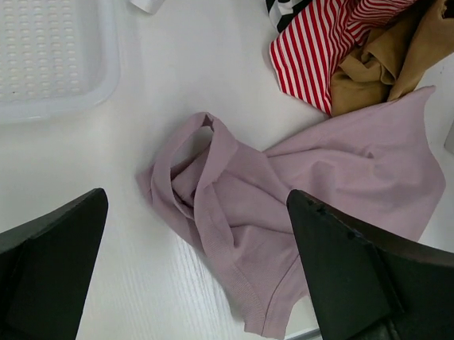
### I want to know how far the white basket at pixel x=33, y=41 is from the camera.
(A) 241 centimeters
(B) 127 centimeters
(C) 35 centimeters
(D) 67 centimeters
(C)

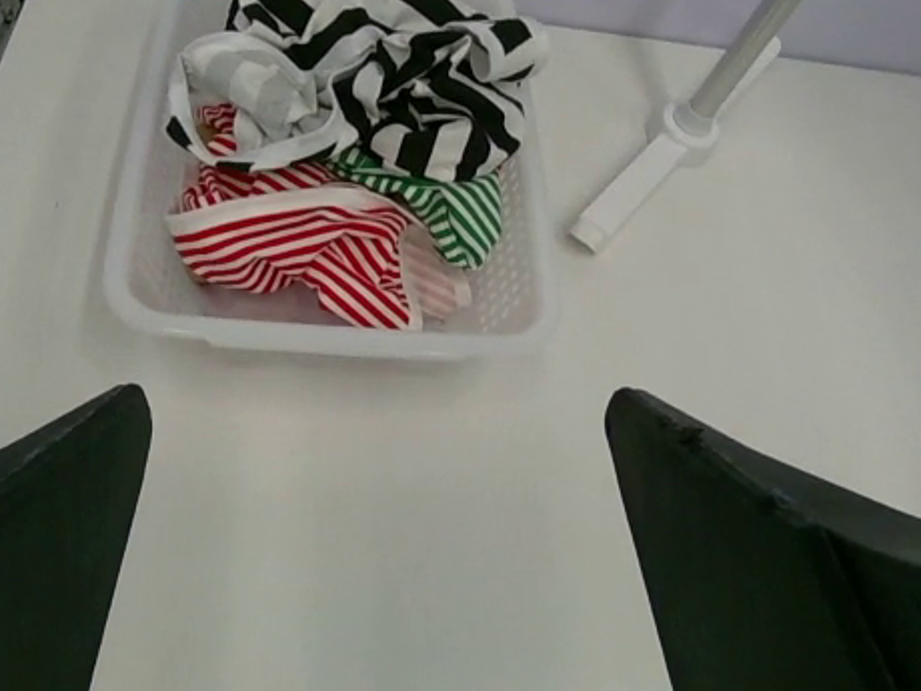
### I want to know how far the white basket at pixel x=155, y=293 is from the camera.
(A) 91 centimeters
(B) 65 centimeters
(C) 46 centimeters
(C)

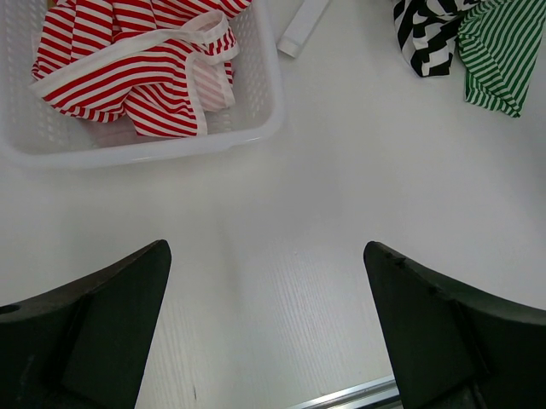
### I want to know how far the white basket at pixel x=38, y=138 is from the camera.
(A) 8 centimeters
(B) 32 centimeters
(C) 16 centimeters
(B)

